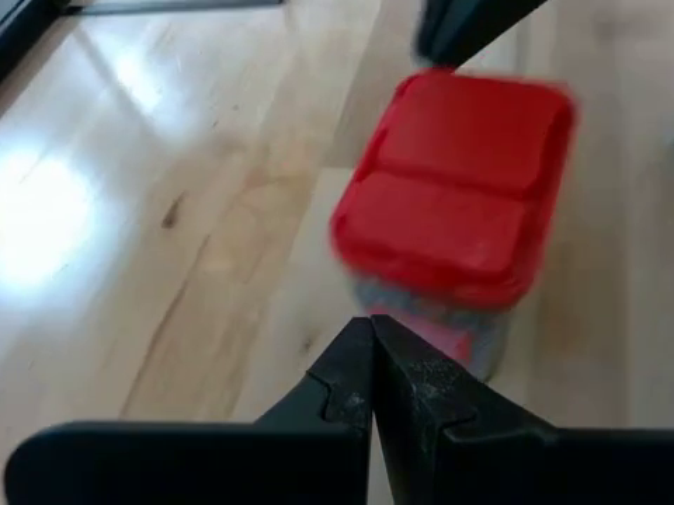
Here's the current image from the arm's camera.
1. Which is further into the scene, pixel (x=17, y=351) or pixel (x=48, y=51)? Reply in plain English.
Pixel (x=48, y=51) is further.
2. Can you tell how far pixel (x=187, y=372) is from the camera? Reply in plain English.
The depth is 18.4 cm.
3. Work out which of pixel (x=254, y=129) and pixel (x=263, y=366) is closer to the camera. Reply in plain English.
Closer: pixel (x=263, y=366)
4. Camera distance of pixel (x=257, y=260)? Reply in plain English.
About 20.5 cm from the camera.
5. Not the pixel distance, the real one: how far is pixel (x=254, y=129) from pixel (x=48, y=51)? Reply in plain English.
It comes to 22.0 cm.
